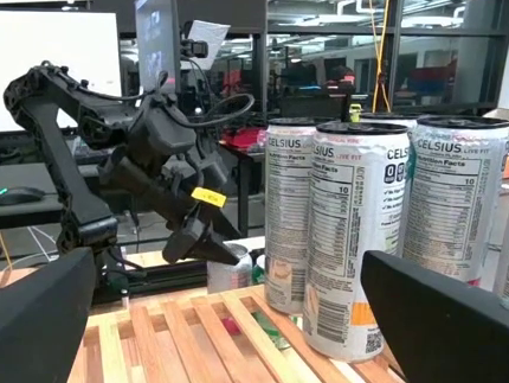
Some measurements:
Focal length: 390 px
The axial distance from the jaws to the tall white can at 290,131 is 182 mm.
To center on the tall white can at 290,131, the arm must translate right.
